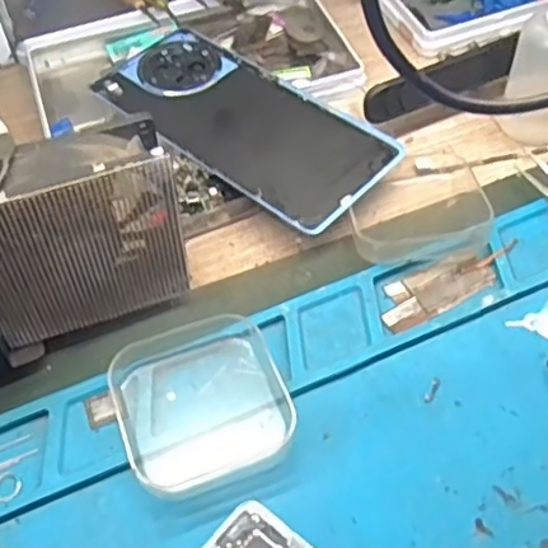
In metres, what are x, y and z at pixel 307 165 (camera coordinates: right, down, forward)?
(0.016, -0.052, 0.352)

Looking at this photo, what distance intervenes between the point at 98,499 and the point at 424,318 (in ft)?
0.497

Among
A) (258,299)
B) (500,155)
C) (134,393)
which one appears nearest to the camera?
(134,393)

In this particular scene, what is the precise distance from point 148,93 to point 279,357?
0.170 m

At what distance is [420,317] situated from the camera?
1.044 ft

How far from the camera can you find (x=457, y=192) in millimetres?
359

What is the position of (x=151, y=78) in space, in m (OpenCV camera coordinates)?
(-0.066, -0.107, 0.396)

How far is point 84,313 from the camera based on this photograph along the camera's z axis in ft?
1.004

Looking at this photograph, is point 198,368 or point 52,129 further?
point 52,129

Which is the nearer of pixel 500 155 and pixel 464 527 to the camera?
pixel 464 527

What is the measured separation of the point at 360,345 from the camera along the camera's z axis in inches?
12.10

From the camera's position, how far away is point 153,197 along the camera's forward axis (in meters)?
0.281

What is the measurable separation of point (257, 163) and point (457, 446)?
0.159m

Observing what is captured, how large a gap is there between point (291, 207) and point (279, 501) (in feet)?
0.432

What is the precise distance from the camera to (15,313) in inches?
11.36

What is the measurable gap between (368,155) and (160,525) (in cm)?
19.3

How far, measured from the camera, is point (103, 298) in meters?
0.306

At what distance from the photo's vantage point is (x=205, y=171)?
1.157 feet

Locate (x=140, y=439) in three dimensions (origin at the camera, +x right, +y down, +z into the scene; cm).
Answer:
(-5.1, 6.4, 28.4)

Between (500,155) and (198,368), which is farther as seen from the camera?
(500,155)

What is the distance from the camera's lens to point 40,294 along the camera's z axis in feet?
0.944

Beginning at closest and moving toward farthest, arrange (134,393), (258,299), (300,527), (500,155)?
(300,527), (134,393), (258,299), (500,155)

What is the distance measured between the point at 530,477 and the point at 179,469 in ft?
0.427
